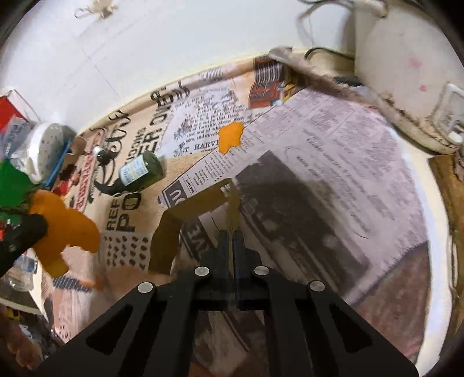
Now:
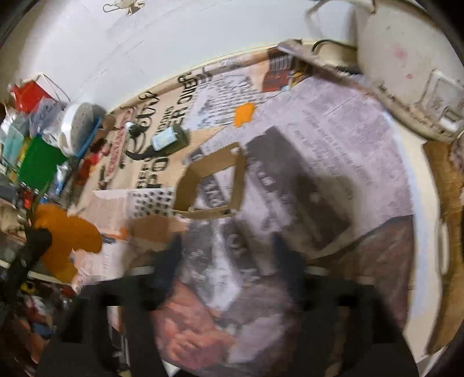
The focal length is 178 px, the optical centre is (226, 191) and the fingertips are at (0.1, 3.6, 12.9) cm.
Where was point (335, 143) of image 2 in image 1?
[345, 169]
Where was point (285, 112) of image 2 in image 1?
[281, 133]
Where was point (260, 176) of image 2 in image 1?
[259, 219]
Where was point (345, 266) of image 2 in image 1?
[366, 312]
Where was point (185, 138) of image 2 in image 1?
[160, 169]
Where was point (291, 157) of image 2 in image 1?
[296, 191]
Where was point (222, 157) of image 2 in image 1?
[211, 198]
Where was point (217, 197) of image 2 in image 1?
[206, 246]
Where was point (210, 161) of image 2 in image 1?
[193, 201]
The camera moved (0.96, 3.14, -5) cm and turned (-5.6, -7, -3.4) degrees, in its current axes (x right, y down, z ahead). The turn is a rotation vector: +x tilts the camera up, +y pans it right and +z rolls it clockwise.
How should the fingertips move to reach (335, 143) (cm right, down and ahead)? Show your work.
In image 1: (345, 169)
Lens distortion: noticeable, but triangulation still works here
Corrected for the turn = (345, 169) rotated by (5.6, 7, 3.4) degrees = (384, 157)
Shift in x = 384 - 335 = 49 px
Pixels from centre = 384 - 226 = 158 px
Depth = (focal length * move right - pixels from centre * move ahead) / shift = (178 * 0.96 - 158 * (-5)) / 49 = (170.88 - (-790)) / 49 = 960.88 / 49 = 19.6 cm
Right of the camera ≈ 14.2 cm
Down from the camera ≈ -6.4 cm
From the fingertips = (right, down, depth) - fingertips = (14.2, -6.4, 19.6) - (0.1, 3.6, 12.9) = (14.1, -10.0, 6.7) cm
Between the fingers? no
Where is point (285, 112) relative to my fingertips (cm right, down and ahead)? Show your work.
In image 1: (281, 133)
Lens distortion: too large to triangulate
Estimated depth ≈ 23.9 cm
Right of the camera ≈ 8.8 cm
Down from the camera ≈ -11.9 cm
From the fingertips = (right, down, depth) - fingertips = (8.8, -11.9, 23.9) - (0.1, 3.6, 12.9) = (8.7, -15.5, 11.0) cm
Between the fingers? no
